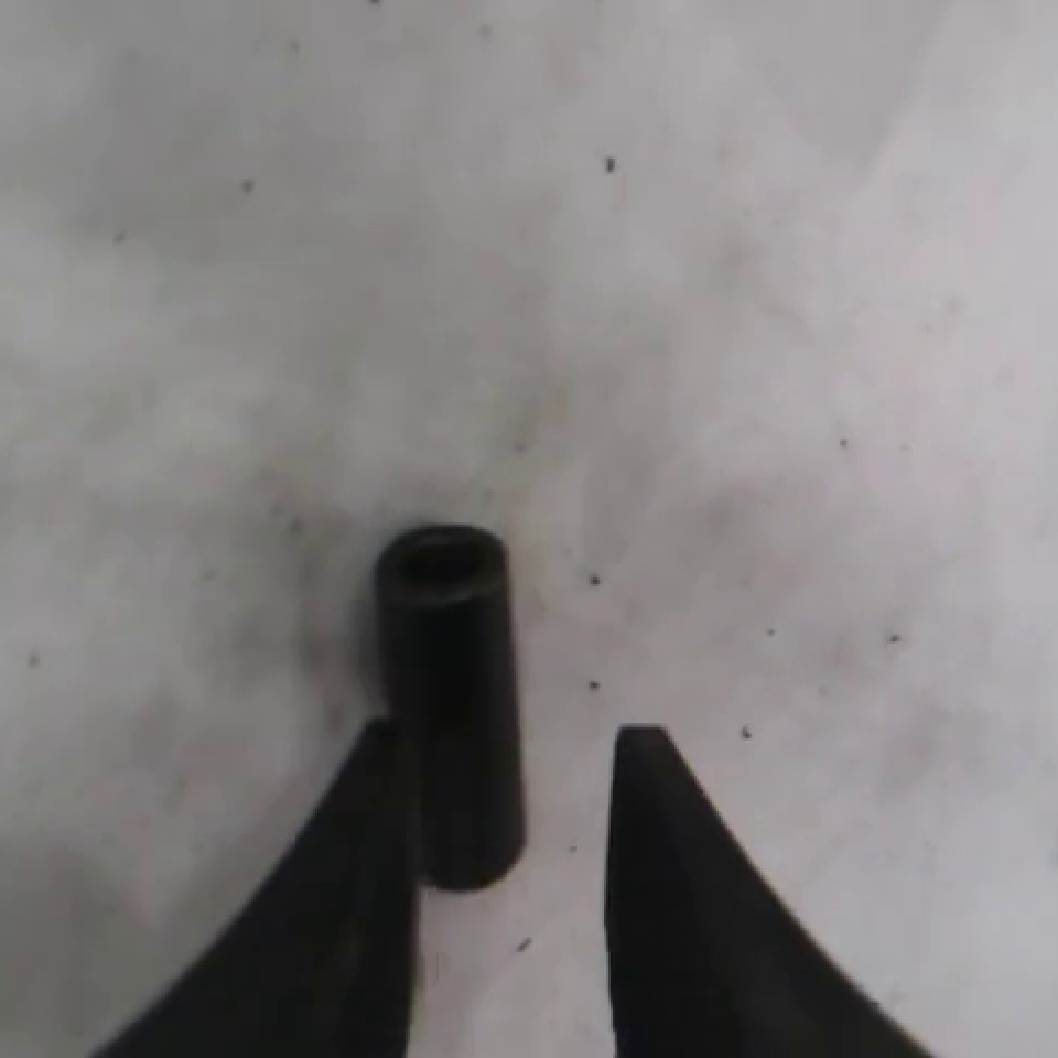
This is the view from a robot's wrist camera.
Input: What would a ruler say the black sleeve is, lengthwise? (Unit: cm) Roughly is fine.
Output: 5
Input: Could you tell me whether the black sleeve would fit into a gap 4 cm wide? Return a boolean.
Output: true
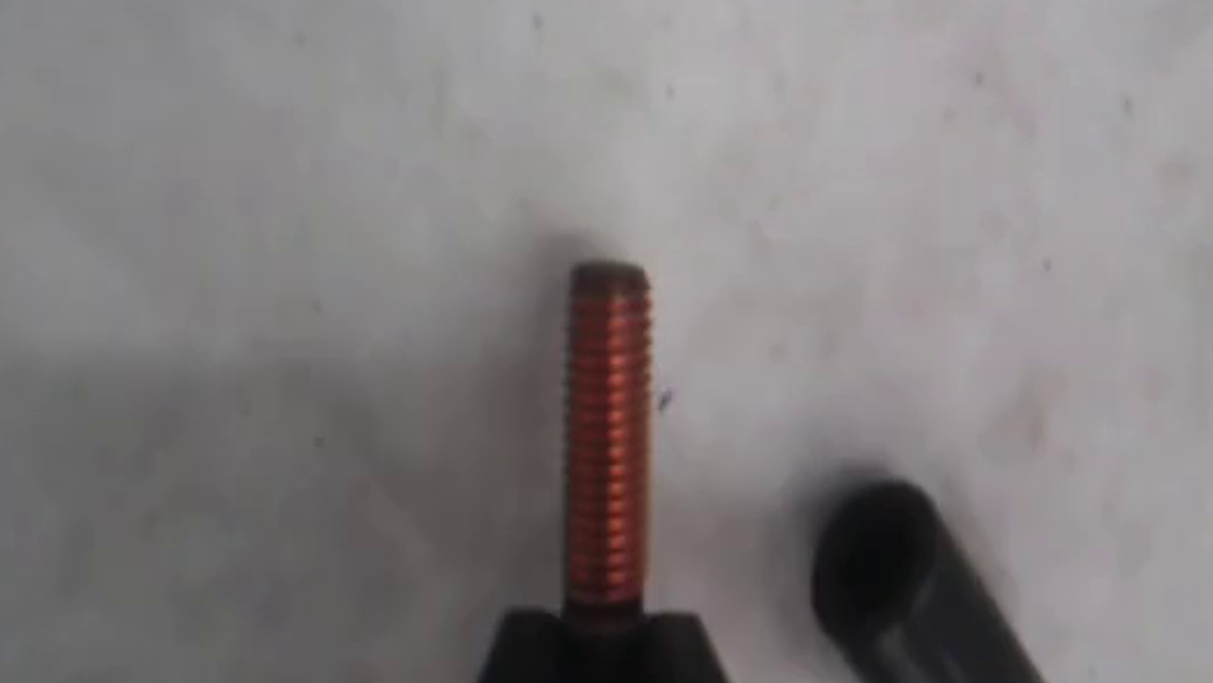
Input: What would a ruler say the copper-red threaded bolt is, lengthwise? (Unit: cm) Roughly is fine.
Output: 4
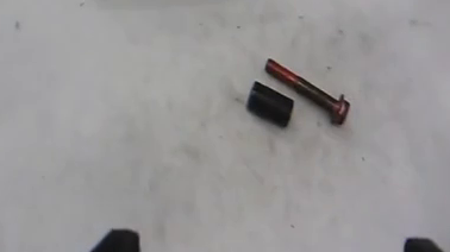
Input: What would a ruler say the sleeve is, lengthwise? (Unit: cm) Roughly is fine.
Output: 3
